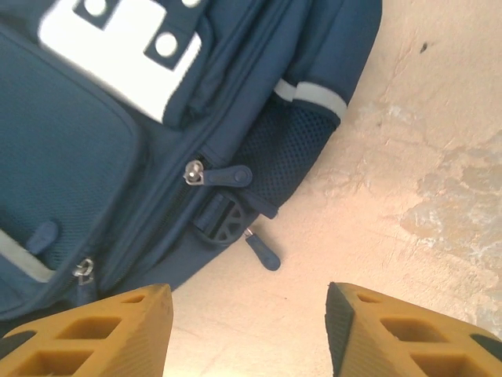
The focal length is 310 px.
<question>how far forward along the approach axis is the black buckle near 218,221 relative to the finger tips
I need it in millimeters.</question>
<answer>Still 87 mm.</answer>
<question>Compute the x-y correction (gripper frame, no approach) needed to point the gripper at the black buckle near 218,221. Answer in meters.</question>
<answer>Move the gripper 0.020 m to the left and 0.029 m down.</answer>
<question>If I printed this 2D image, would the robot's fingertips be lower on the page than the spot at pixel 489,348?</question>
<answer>No.</answer>
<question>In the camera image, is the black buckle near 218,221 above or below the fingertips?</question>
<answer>In the camera image, the black buckle near 218,221 is above the fingertips.</answer>
